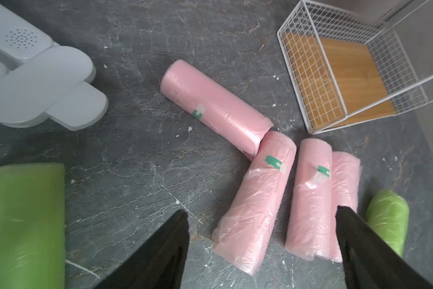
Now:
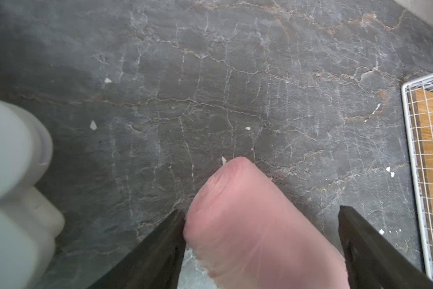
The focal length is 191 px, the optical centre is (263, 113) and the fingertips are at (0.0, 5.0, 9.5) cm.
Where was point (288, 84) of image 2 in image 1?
[203, 39]
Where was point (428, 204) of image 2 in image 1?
[301, 87]
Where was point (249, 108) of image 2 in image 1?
[183, 53]
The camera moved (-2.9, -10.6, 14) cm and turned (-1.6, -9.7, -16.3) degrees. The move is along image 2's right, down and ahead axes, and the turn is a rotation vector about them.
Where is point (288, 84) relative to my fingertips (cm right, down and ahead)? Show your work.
Same point in image 1: (203, 39)
Lens distortion: small, but non-square pixels can throw off triangulation
Depth ≈ 15.7 cm
Right of the camera = (x - centre x) * depth / focal length = (288 - 263) * 15.7 / 191 = 2.1 cm
Down from the camera = (y - centre y) * depth / focal length = (84 - 113) * 15.7 / 191 = -2.4 cm
Offset = (right, down, depth) - fingertips = (2.1, -2.4, 15.7) - (0.0, 5.0, 9.5) = (2.1, -7.4, 6.2) cm
Between the fingers? no
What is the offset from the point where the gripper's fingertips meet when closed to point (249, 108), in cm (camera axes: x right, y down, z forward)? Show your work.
Same point in image 1: (183, 53)
Lens distortion: small, but non-square pixels can throw off triangulation
Depth ≈ 13.8 cm
Right of the camera = (x - centre x) * depth / focal length = (249 - 263) * 13.8 / 191 = -1.0 cm
Down from the camera = (y - centre y) * depth / focal length = (108 - 113) * 13.8 / 191 = -0.4 cm
Offset = (right, down, depth) - fingertips = (-1.0, -0.4, 13.8) - (0.0, 5.0, 9.5) = (-1.0, -5.4, 4.3) cm
Between the fingers? no
